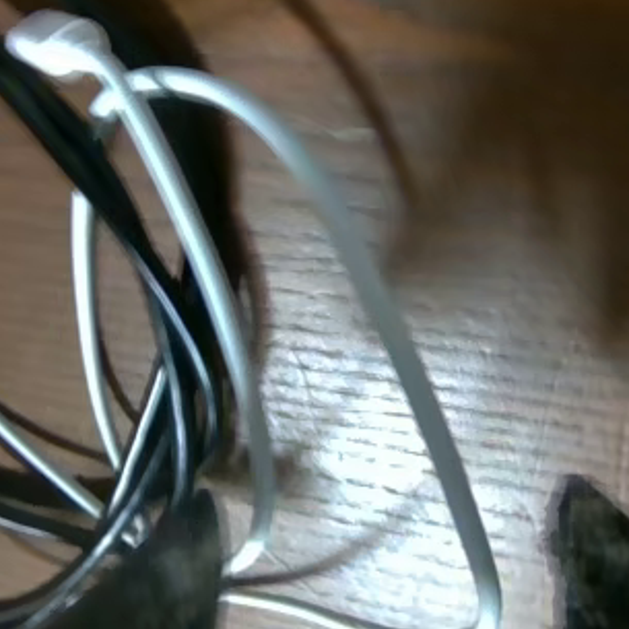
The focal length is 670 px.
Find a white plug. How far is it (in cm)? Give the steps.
Location: (56, 40)
Endpoints: (49, 76), (64, 13)
Size in the image = √((64 − 49)² + (76 − 13)²) = 65 px
True size ≈ 1.1 cm
Distance = focal length × true size ÷ size in the image = 670 × 1.1 ÷ 65 = 11.3 cm
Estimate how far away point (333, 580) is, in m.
0.148
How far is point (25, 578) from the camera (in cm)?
17.2
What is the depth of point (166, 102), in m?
0.116
